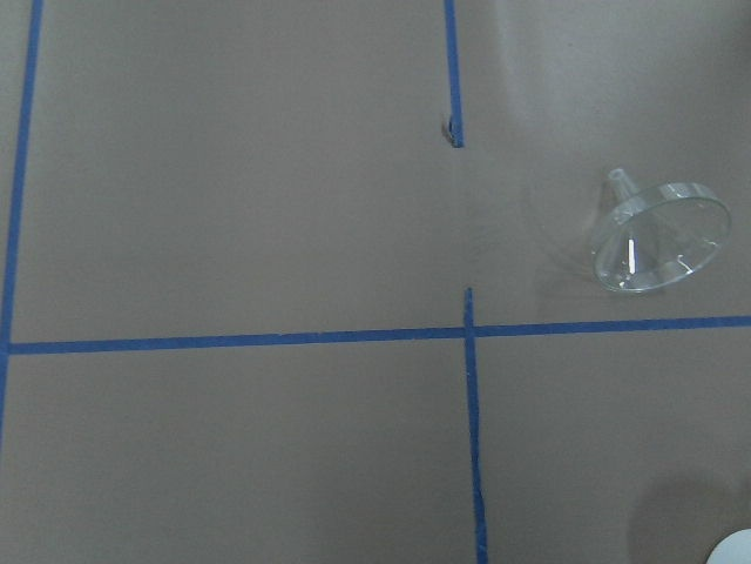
Width of the funnel seen at (663, 232) please. Reply in plain English.
I'd put it at 4.7in.

